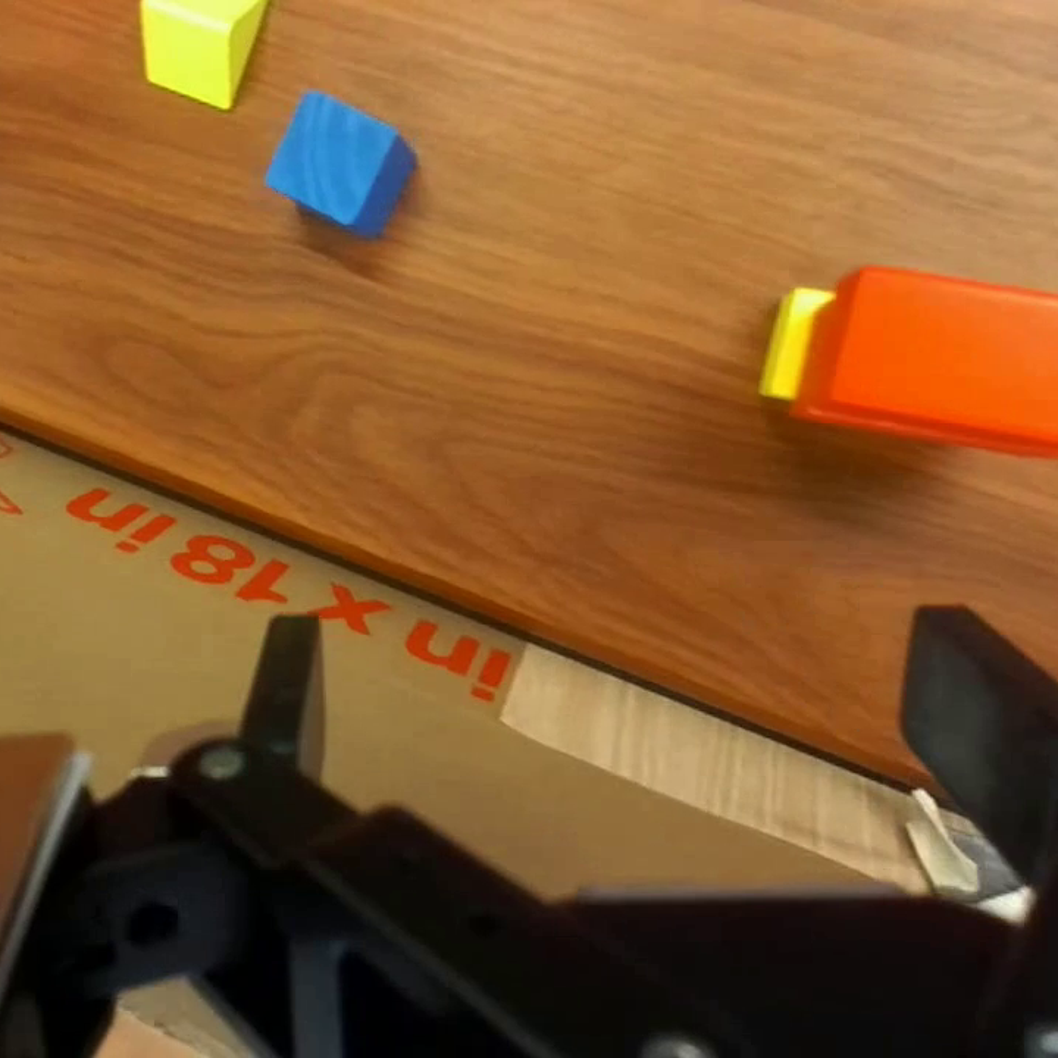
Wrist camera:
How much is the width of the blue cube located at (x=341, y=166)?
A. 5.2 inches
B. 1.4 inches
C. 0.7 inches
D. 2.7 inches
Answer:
B. 1.4 inches
